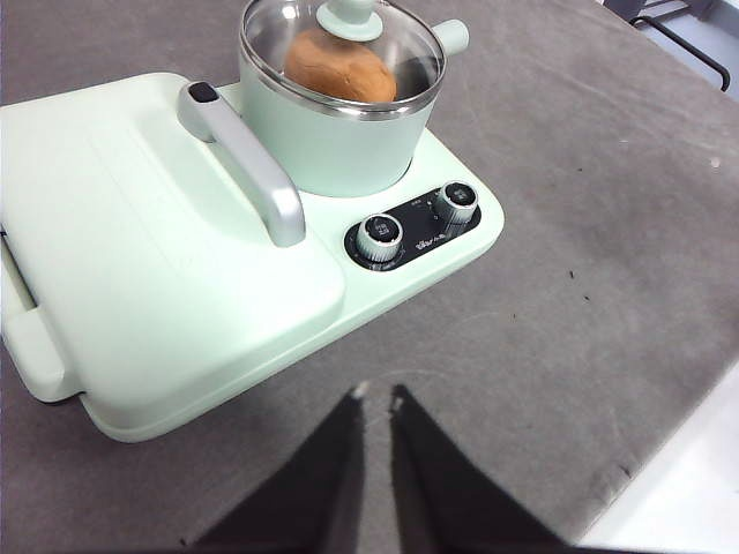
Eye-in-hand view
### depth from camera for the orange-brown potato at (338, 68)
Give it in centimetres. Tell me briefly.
Close to 39.5 centimetres.

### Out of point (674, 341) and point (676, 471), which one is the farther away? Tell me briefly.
Point (674, 341) is more distant.

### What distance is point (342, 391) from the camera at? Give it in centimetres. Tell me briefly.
About 39.5 centimetres.

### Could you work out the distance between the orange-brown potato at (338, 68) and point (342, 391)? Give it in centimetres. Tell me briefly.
They're about 24.3 centimetres apart.

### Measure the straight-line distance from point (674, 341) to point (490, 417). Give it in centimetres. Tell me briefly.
Looks like 21.4 centimetres.

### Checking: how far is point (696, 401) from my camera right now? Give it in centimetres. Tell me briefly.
45.9 centimetres from the camera.

